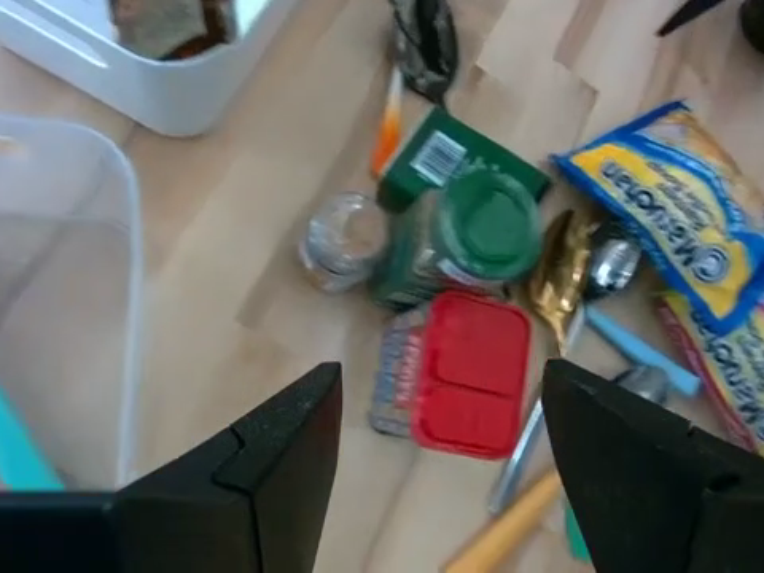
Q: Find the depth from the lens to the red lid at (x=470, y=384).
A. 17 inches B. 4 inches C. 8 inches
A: C
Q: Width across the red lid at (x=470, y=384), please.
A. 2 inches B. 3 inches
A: A
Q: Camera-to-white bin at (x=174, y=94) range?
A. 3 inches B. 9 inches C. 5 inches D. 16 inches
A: B
